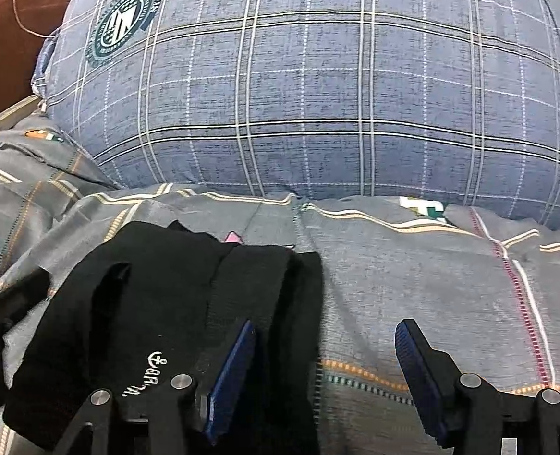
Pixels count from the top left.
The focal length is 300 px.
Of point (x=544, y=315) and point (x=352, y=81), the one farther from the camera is point (x=352, y=81).
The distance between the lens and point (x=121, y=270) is 162 mm.
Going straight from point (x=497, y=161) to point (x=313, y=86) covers 270 mm.
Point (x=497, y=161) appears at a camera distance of 319 mm.
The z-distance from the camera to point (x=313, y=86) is 341 mm.
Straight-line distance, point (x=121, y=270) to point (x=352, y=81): 326 mm.
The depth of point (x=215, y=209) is 348 mm.
